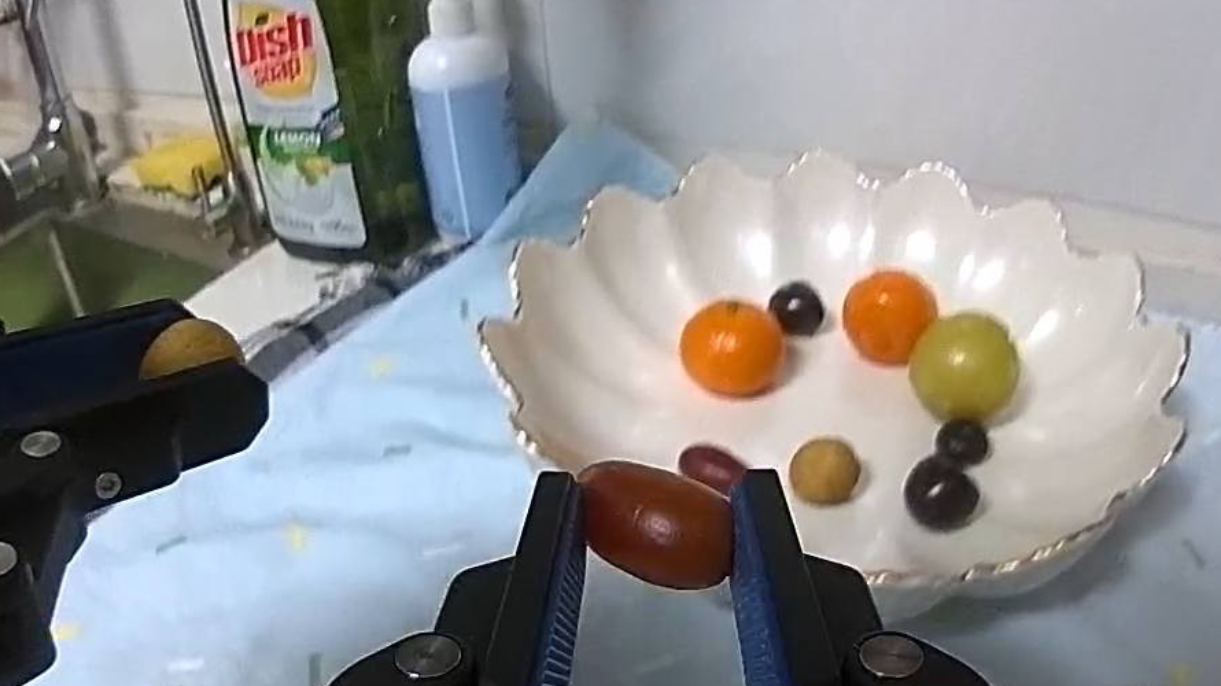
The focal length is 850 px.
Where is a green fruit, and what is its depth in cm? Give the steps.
Location: (967, 353)
Edges: (960, 419), (968, 312)
Apparent size = sqrt((968 - 960)^2 + (419 - 312)^2) = 107 px
Real size ≈ 4.4 cm
Distance from the camera = focal length * real size / apparent size = 850 * 4.4 / 107 = 35.0 cm
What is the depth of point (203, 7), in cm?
62.0
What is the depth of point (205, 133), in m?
0.672
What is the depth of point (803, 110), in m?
0.460
